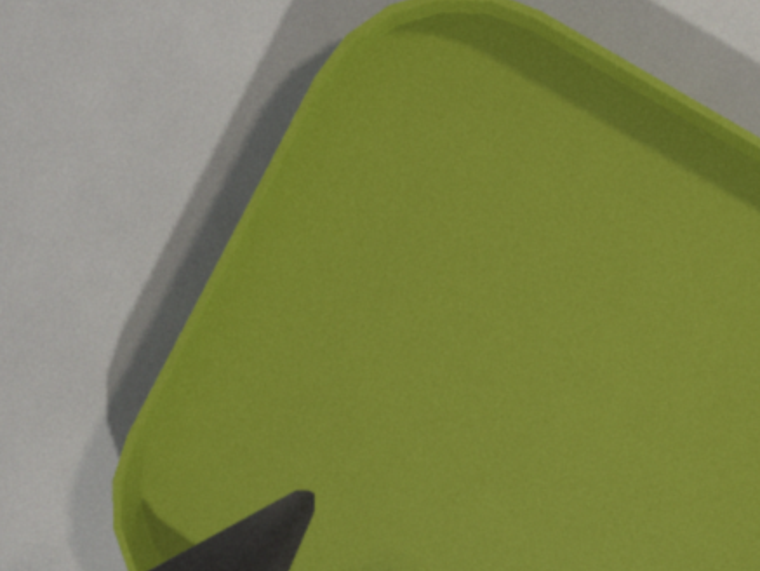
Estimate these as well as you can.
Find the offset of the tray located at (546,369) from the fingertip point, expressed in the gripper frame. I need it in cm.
Right 0.7cm; up 0.6cm; forward 7.9cm
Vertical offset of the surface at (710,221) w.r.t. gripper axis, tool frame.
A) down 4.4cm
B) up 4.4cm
B
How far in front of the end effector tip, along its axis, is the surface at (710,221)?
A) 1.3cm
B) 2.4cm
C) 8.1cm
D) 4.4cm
C
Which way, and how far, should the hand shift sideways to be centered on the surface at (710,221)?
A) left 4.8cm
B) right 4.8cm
B
